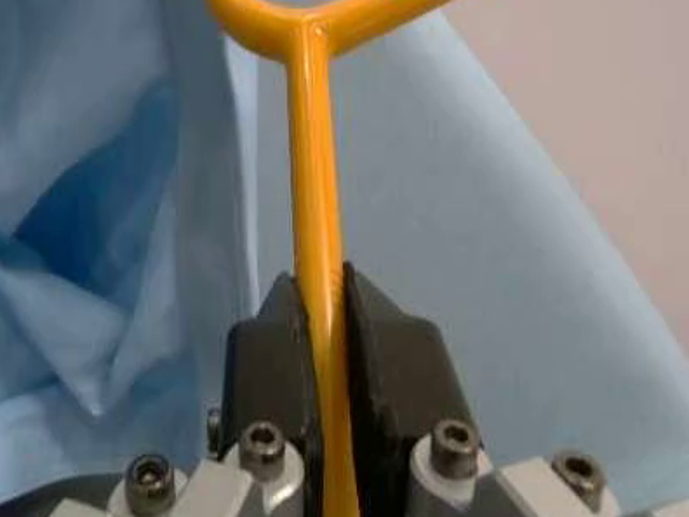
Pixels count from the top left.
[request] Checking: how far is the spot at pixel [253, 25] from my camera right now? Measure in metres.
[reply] approximately 0.145 m
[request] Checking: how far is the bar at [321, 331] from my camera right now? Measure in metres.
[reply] approximately 0.123 m
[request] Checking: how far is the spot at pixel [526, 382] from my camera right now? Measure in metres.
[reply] approximately 0.476 m
